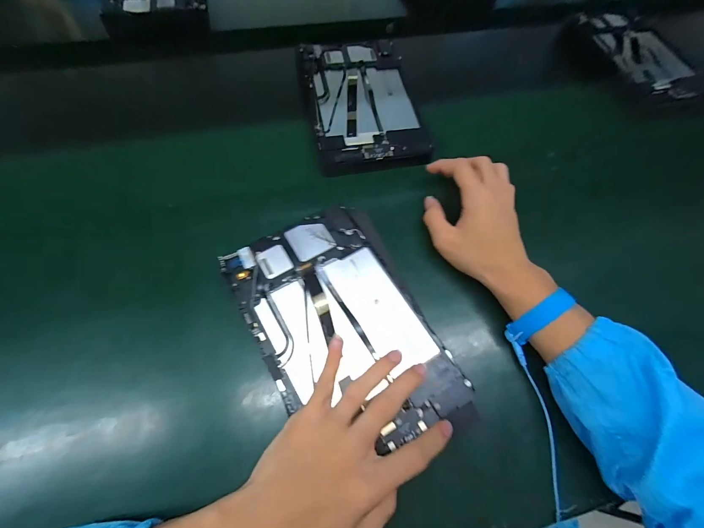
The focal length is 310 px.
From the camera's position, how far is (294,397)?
27.0 cm

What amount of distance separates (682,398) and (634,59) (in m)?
0.569

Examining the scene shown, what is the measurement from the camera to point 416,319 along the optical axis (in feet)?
1.010

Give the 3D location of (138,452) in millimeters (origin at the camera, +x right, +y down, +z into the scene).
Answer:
(-280, 248, 405)

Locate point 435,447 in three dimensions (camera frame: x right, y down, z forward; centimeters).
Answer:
(6.6, 14.4, 24.3)

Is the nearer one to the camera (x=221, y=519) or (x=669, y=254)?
(x=221, y=519)

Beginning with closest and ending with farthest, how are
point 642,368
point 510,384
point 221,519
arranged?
point 221,519
point 642,368
point 510,384

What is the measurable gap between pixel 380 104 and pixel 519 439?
0.434 meters

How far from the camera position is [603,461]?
0.853ft

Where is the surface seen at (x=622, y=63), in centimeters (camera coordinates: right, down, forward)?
(46.3, -34.4, 52.9)

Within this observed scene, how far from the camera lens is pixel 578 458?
275 mm

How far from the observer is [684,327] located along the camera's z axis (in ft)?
1.818

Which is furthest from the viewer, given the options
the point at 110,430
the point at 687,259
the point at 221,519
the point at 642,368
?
the point at 687,259

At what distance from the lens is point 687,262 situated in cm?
54.4

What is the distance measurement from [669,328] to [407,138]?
2.019 feet

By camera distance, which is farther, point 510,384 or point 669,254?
point 669,254

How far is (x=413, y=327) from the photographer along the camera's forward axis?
1.002 ft

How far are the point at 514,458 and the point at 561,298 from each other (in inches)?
6.09

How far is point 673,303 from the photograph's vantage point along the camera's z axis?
0.568 m

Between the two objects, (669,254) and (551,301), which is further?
(669,254)

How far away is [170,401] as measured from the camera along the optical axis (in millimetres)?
449

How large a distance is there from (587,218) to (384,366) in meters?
0.713

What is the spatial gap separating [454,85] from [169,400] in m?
0.832
